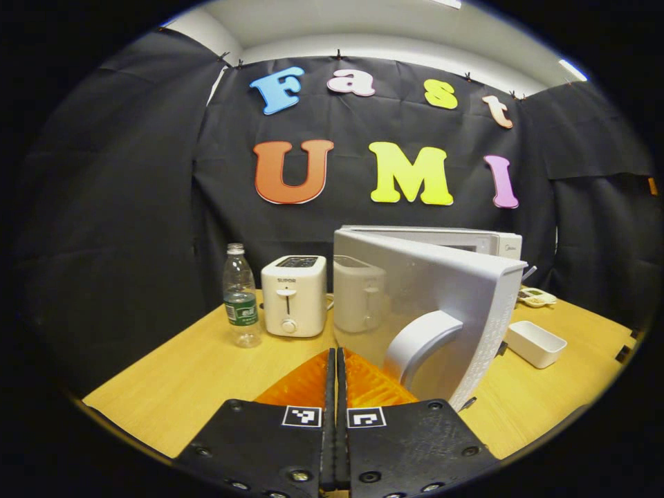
Question: Identify whichever of the spot at pixel <505, 201> and the spot at pixel <203, 372> lies farther from the camera.
Answer: the spot at pixel <505, 201>

Question: Which is closest to the camera between the spot at pixel <420, 270> and the spot at pixel <431, 337>?
Answer: the spot at pixel <431, 337>

Question: What's the camera depth reading for the spot at pixel <171, 260>?
Answer: 24.1 inches

Question: If I'm looking through this camera, how far away is the spot at pixel <460, 335>?
Answer: 4.2 inches

Question: Where along the depth axis is the spot at pixel <312, 122>, counting from the camera?
Answer: 29.9 inches

Question: Could you tell me how far apart the spot at pixel <203, 372> and the spot at pixel <505, 201> really are?
Answer: 46.5 inches

